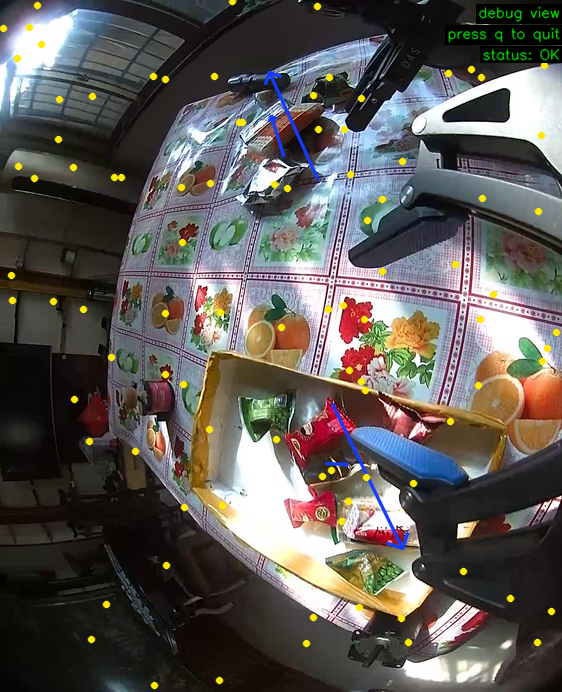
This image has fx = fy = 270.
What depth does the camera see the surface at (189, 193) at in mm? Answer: 391 mm
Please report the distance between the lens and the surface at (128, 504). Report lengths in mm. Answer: 1219 mm
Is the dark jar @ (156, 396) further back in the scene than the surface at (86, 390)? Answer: no
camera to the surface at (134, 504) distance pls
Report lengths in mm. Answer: 1231 mm
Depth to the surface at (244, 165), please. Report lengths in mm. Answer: 340 mm
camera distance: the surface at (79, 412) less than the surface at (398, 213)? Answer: no
